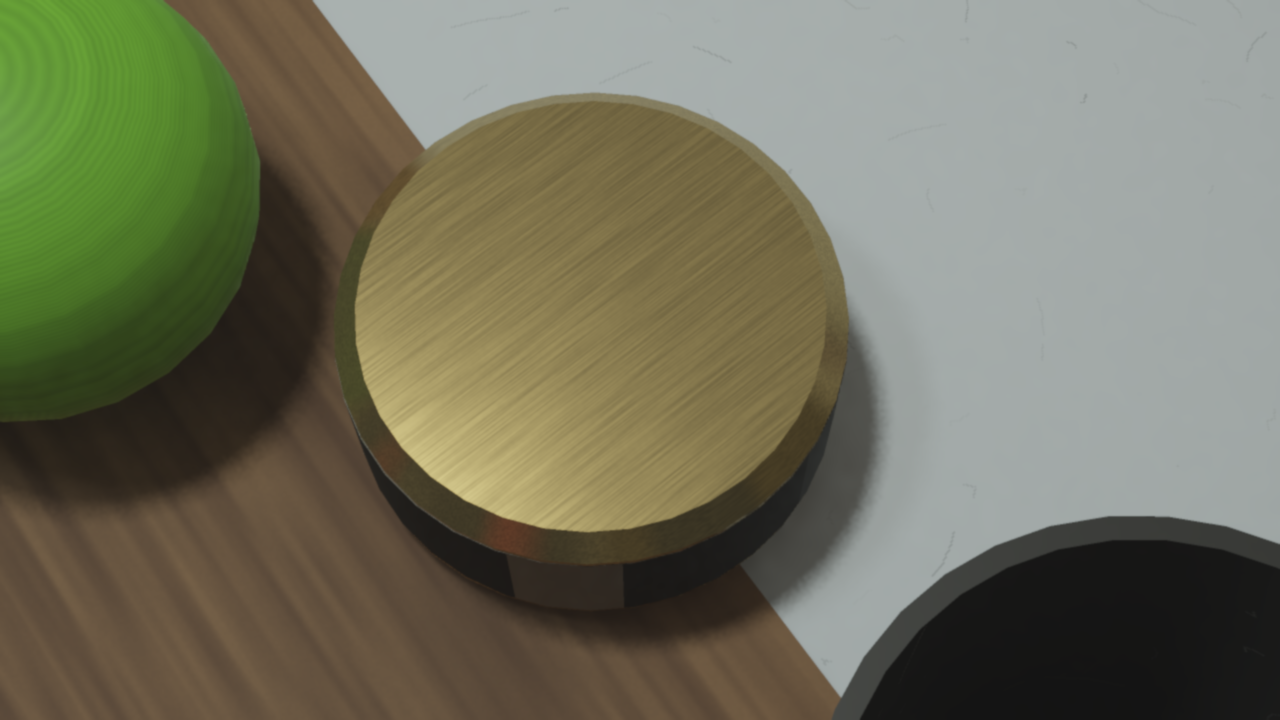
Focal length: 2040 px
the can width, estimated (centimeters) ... 8.4
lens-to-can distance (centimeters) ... 33.0
